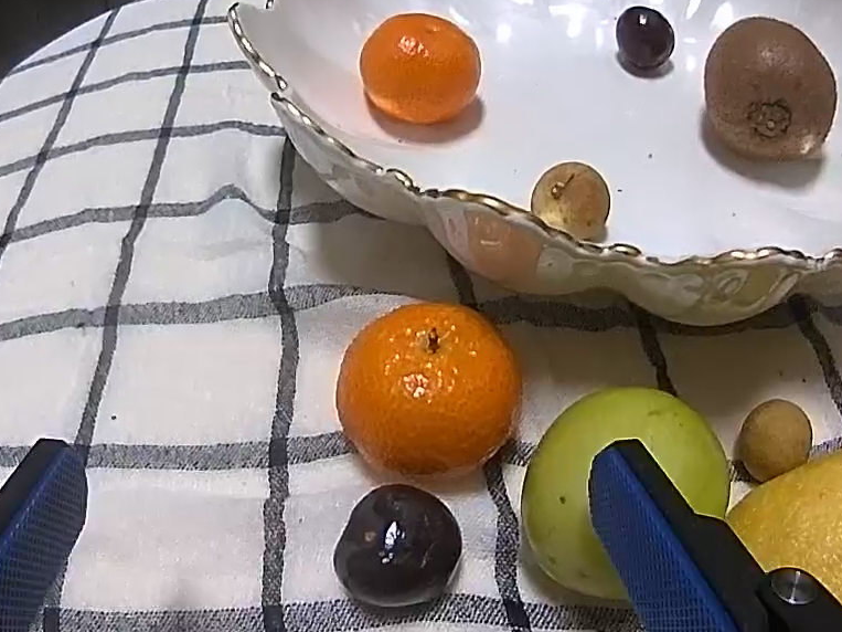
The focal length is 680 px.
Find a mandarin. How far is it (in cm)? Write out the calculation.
Position in the image: (421, 69)
Opposite edges: (358, 59), (480, 80)
Size in pixels = √((480 − 358)² + (80 − 59)²) = 124 px
Actual size ≈ 4.7 cm
Distance = focal length × actual size ÷ size in pixels = 680 × 4.7 ÷ 124 = 25.8 cm
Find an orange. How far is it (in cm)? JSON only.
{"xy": [429, 389], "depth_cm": 15.7}
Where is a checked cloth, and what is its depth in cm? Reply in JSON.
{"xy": [126, 284], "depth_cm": 23.5}
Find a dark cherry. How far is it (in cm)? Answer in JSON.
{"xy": [645, 38], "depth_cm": 26.8}
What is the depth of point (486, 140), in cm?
25.9
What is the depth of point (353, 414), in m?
0.164
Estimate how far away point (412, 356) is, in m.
0.161
